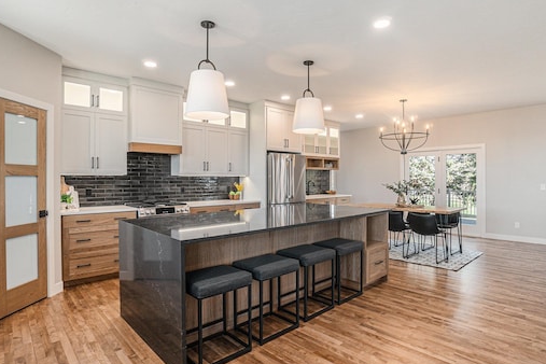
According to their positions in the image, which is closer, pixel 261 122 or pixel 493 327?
pixel 493 327

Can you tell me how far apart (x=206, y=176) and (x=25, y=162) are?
256cm

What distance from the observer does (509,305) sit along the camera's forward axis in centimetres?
319

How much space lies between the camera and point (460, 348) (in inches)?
95.0

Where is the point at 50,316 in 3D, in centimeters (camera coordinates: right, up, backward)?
(-207, -124, -308)

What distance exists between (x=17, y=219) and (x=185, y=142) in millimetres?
2433

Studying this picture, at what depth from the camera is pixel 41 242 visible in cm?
346

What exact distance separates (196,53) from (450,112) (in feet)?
17.8

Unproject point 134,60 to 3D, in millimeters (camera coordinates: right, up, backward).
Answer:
(-1642, 1438, -3858)

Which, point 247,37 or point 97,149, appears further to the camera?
point 97,149

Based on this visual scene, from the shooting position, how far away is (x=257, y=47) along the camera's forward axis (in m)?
3.43

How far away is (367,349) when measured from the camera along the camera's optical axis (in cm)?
242

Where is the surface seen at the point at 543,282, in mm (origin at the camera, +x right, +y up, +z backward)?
(3259, -1211, -3851)

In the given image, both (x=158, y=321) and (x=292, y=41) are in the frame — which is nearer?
(x=158, y=321)

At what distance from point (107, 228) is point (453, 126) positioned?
694cm

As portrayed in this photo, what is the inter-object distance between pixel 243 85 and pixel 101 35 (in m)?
2.09

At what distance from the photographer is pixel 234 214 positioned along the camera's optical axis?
3.22 metres

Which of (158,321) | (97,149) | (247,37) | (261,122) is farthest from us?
(261,122)

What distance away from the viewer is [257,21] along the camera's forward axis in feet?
9.32

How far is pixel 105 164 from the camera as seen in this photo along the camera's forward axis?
4.36 meters

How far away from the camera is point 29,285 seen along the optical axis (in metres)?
3.32

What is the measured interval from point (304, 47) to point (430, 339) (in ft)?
9.68

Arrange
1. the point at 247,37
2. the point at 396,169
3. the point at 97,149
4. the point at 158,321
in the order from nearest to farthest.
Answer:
the point at 158,321
the point at 247,37
the point at 97,149
the point at 396,169
